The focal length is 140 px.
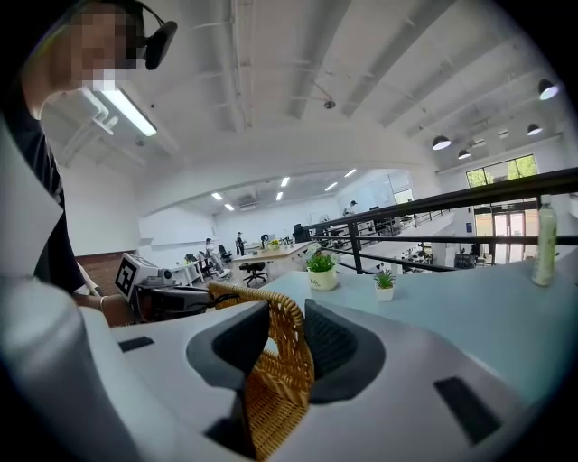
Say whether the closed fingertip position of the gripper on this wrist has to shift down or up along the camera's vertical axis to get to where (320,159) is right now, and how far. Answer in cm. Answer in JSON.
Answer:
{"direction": "up", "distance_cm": 171.7}

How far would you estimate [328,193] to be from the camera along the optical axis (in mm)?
5487

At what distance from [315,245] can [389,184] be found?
17.753 ft

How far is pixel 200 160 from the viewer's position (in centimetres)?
230.1

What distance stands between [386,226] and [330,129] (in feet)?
10.162

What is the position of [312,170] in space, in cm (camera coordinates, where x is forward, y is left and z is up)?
(273.9, -49.4, 135.7)

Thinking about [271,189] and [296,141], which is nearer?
[296,141]

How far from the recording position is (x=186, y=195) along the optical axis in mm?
2260

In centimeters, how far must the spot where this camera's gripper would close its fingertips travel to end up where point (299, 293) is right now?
47.9

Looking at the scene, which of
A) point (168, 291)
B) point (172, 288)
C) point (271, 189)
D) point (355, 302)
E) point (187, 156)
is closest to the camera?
point (168, 291)

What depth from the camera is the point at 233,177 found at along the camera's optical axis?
7.971 feet

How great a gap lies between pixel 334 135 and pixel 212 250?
5.521 metres

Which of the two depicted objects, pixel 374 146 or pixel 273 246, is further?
pixel 374 146

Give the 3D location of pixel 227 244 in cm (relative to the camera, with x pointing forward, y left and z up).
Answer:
(501.8, 239.1, -37.6)

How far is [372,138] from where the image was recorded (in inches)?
119.23

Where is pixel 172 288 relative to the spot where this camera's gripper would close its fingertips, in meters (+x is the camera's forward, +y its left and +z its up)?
(0.080, 0.198, -0.042)

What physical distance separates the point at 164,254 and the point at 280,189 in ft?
14.188

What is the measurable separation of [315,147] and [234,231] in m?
3.979

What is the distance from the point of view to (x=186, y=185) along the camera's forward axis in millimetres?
2256

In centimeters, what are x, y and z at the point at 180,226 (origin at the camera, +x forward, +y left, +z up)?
(371.2, 349.3, 27.0)

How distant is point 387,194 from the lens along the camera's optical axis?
420.3 cm

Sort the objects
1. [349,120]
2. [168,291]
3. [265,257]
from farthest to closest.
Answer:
1. [349,120]
2. [265,257]
3. [168,291]

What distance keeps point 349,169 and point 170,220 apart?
5.099m

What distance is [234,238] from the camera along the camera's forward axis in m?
5.028

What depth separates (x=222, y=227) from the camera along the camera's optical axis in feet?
16.219

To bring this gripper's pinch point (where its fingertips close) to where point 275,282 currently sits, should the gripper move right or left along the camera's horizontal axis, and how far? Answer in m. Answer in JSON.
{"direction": "left", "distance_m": 0.070}

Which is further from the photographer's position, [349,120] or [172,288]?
[349,120]
